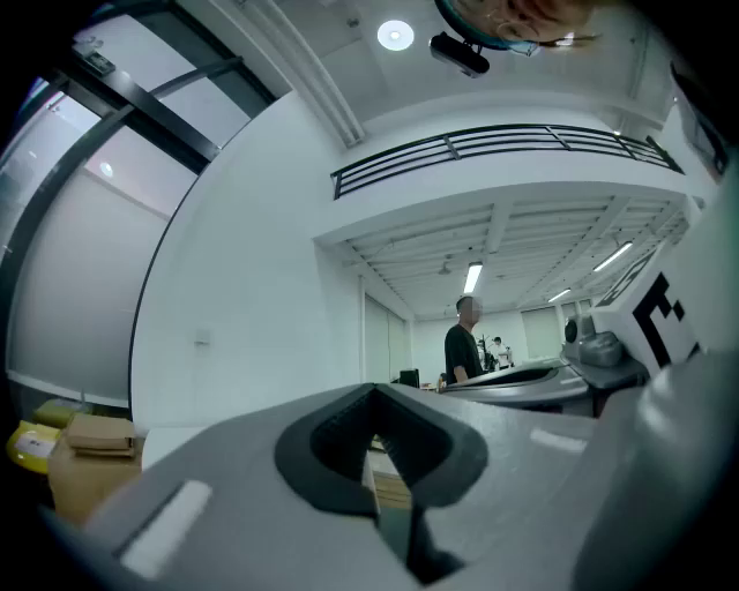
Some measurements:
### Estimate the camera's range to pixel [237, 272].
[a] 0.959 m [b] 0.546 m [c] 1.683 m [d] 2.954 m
[a] 0.959 m

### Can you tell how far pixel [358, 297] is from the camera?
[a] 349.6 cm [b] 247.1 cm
[b] 247.1 cm

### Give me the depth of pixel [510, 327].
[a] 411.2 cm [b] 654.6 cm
[a] 411.2 cm

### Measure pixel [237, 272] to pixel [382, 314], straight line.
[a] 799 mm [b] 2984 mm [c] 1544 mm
[b] 2984 mm

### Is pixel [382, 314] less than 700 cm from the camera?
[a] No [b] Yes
[b] Yes

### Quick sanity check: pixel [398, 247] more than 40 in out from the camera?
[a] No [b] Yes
[b] Yes

